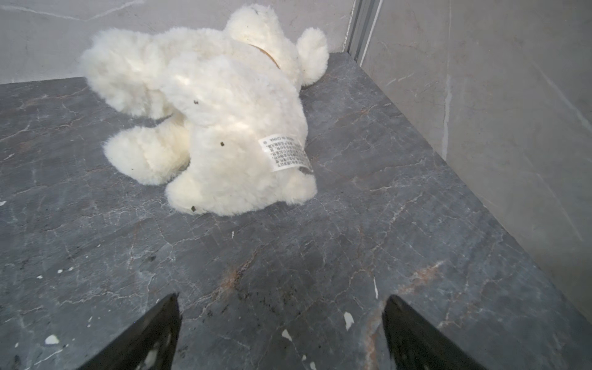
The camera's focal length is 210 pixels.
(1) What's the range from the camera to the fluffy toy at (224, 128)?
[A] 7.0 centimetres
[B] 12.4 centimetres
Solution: [B]
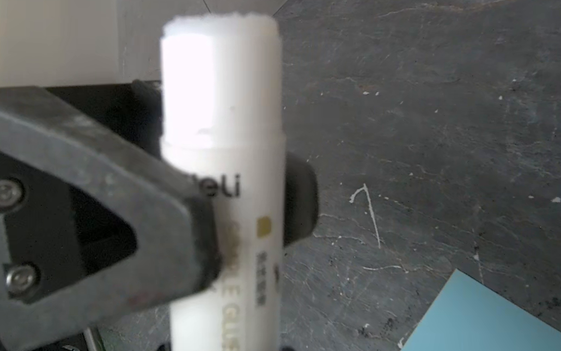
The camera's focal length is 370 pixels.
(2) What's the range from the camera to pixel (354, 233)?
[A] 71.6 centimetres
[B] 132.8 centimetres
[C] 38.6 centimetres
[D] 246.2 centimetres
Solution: [C]
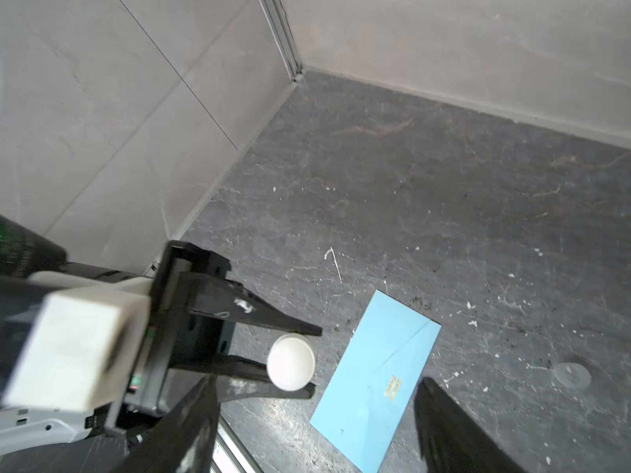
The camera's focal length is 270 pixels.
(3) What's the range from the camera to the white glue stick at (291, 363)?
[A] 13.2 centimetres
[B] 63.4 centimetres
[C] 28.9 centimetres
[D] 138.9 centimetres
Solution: [A]
